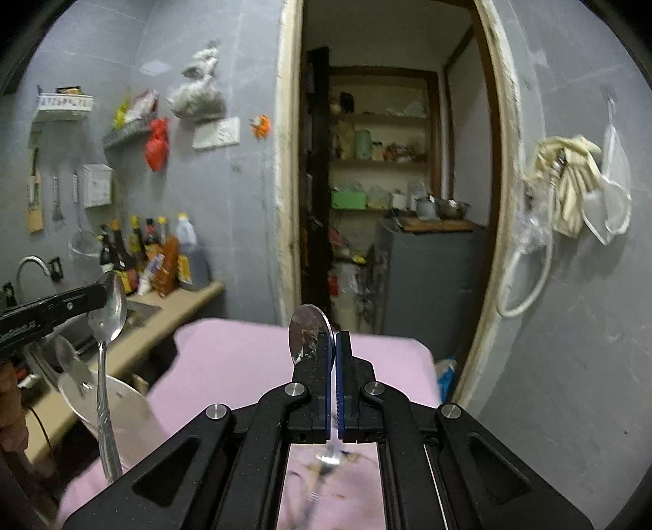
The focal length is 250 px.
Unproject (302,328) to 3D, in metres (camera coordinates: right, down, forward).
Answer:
(-0.014, 0.031, 0.141)

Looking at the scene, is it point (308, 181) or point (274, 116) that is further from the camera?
point (308, 181)

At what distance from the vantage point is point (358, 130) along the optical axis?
5.824ft

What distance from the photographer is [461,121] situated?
123.2 cm

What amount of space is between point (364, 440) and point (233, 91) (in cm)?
89.1

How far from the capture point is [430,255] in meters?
1.061

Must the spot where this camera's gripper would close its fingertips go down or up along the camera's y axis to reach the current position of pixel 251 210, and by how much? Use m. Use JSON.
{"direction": "up", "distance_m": 0.234}

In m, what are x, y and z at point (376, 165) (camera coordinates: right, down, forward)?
(0.395, -0.894, 1.881)

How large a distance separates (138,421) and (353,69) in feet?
7.496

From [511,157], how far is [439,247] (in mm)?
550

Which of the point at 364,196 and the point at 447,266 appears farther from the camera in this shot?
the point at 364,196

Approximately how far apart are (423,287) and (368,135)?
4.384ft

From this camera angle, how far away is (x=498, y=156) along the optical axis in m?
0.620

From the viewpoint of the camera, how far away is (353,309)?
1.775 m

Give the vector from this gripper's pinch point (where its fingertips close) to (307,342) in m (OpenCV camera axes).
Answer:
(-0.013, 0.001, 0.007)

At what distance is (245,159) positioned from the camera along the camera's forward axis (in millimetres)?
678

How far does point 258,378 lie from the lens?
0.412 meters

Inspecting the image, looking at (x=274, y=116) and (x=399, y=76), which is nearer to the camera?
(x=274, y=116)

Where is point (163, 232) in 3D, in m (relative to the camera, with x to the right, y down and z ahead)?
(-0.609, -0.158, 0.772)

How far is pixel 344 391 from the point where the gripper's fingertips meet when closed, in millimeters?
49

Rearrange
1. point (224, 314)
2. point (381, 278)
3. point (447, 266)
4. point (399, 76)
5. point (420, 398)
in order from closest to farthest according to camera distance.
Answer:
point (420, 398)
point (224, 314)
point (447, 266)
point (381, 278)
point (399, 76)

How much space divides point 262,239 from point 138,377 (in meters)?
0.539

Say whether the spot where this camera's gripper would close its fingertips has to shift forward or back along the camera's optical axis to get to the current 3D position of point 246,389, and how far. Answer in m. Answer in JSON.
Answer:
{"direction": "forward", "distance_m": 0.253}

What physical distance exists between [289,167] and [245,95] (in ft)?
0.971

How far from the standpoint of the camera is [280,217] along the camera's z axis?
735 mm

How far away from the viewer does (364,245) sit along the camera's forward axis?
2.046 m

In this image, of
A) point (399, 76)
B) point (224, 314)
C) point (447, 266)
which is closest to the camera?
point (224, 314)
